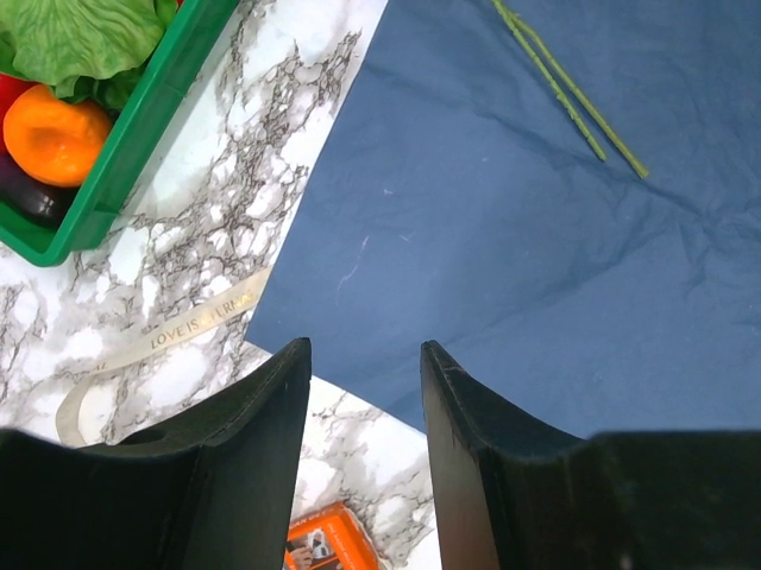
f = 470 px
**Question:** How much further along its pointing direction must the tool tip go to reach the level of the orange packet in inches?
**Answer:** 0.5 inches

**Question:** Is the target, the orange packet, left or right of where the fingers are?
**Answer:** left

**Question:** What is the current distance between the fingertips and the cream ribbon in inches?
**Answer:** 12.0 inches

